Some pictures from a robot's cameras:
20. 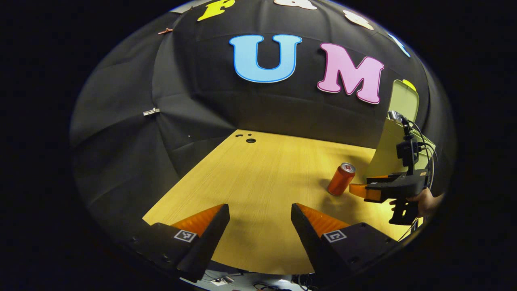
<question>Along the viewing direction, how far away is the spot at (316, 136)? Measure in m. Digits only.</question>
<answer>0.658</answer>
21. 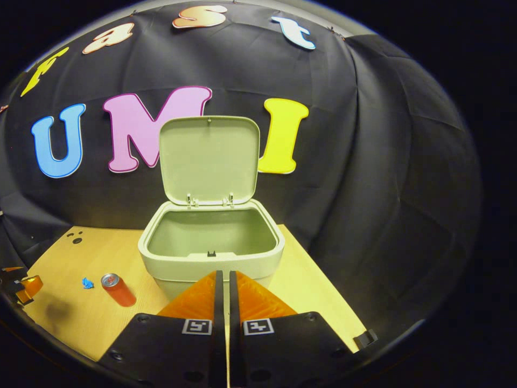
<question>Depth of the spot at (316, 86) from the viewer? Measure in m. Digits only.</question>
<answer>0.474</answer>
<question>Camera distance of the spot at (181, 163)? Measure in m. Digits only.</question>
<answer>0.291</answer>
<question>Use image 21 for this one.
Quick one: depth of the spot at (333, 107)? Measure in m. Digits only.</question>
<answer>0.527</answer>
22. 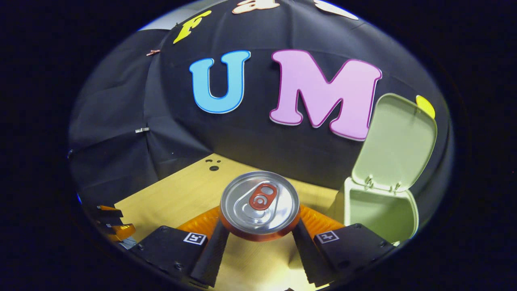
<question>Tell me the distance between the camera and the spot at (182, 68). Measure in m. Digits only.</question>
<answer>0.428</answer>
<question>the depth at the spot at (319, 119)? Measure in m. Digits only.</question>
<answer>0.367</answer>
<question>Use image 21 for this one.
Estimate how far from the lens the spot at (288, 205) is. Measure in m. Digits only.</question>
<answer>0.688</answer>
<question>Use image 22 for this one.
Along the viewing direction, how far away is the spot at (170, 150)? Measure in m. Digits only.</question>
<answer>0.776</answer>
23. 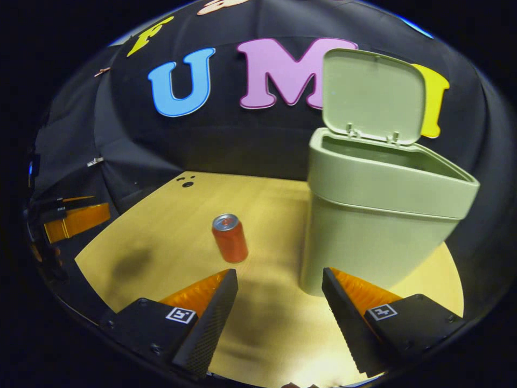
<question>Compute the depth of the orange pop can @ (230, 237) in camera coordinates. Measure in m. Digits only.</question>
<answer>0.321</answer>
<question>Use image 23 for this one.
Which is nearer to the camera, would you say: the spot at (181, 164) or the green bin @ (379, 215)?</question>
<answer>green bin @ (379, 215)</answer>
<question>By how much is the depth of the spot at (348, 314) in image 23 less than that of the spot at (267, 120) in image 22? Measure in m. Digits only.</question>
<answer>0.395</answer>
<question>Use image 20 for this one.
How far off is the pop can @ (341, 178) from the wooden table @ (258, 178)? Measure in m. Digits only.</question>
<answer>0.268</answer>
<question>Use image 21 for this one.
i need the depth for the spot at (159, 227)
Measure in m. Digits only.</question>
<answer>0.252</answer>
